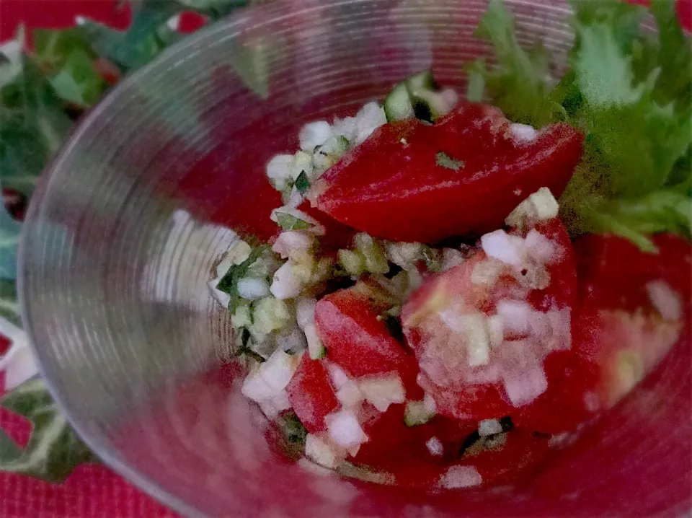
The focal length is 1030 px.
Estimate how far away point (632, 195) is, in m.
0.19
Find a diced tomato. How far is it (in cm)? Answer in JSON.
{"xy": [441, 190], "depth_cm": 17.9}
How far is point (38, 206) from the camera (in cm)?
19.1
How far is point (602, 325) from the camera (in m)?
0.19
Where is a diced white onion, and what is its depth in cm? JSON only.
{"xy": [522, 372], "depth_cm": 17.9}
